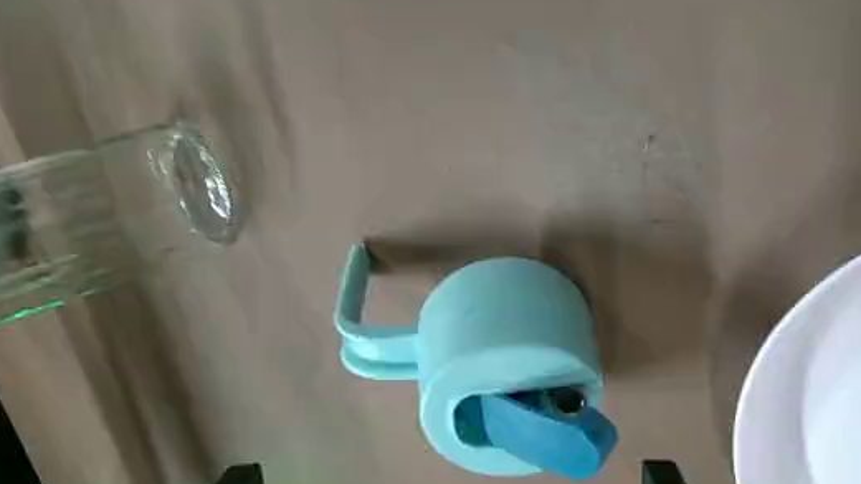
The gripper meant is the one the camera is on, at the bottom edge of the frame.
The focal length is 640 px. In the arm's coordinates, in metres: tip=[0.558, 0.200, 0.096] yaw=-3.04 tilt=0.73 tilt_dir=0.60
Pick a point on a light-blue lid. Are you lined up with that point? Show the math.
Light-blue lid: pixel (501, 367)
Where the gripper would land, going straight down: (574, 363)
Error right in the image ~ -0.016 m
Error up in the image ~ 0.000 m
Image right, in the arm's axes = (cos(yaw), sin(yaw)) = (cos(-3.04), sin(-3.04)) = (-0.995, -0.101)
Image up, in the arm's axes = (-sin(yaw), cos(yaw)) = (0.101, -0.995)
Move = error right * image right + error up * image up = -0.016 * (-0.995, -0.101) + 0.000 * (0.101, -0.995) = (0.016, 0.002) m
Goal = tip + move = (0.558, 0.200) + (0.016, 0.002) = (0.574, 0.202) m
Length of the move = sqrt(0.016**2 + 0.002**2) = 0.016 m
Lined up (within 0.02 m)? 0.016 < 0.02, so yes
